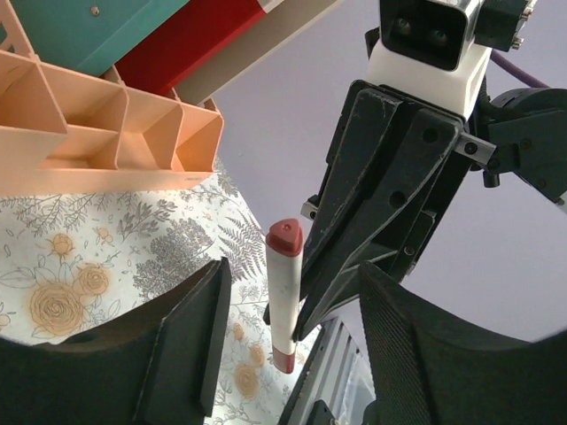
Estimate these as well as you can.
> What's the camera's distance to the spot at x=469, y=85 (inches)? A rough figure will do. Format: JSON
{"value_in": 7}
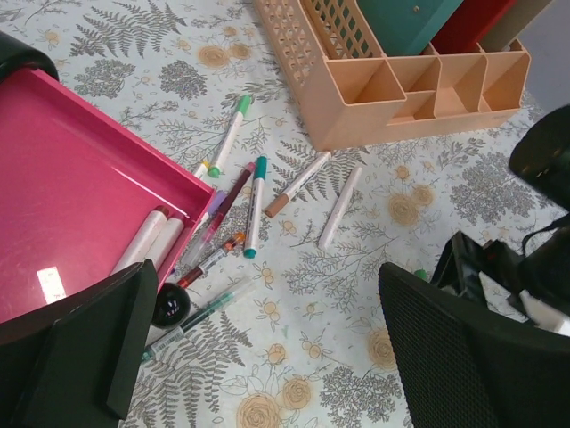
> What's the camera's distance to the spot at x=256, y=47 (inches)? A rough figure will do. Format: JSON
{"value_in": 21}
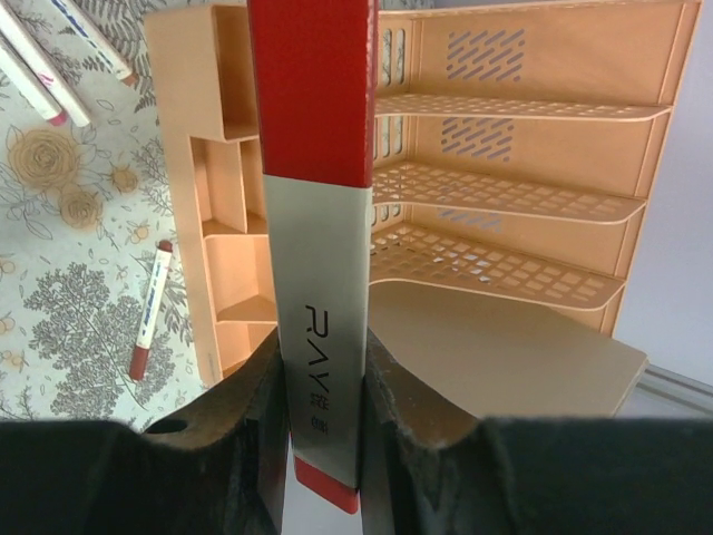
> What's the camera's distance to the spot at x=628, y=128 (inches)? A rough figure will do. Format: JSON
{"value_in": 17}
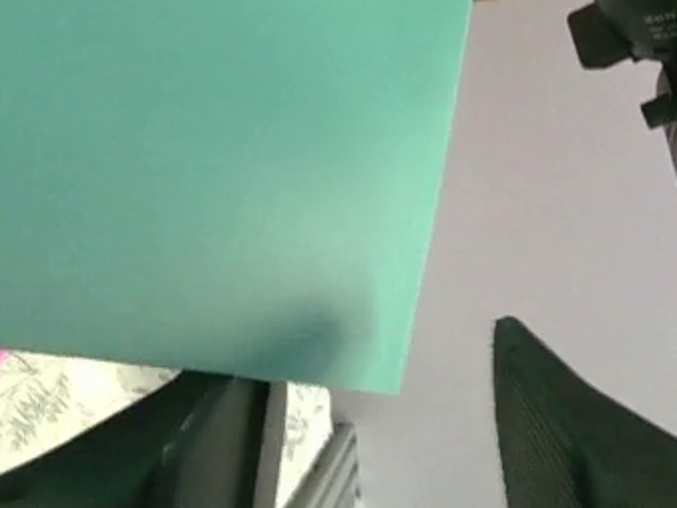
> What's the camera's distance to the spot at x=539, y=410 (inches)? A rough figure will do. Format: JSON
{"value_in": 4}
